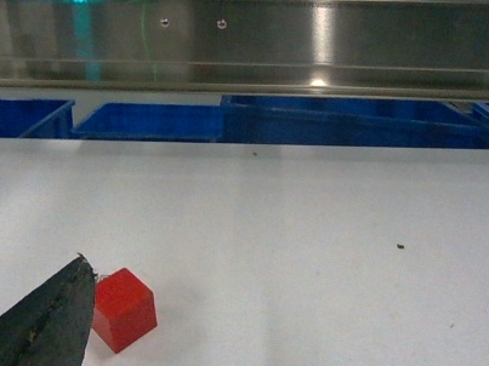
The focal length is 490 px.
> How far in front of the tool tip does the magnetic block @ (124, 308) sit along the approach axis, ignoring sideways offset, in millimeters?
152
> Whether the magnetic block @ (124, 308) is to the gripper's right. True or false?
false
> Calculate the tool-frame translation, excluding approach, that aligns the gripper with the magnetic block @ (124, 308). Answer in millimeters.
97 left, 170 down
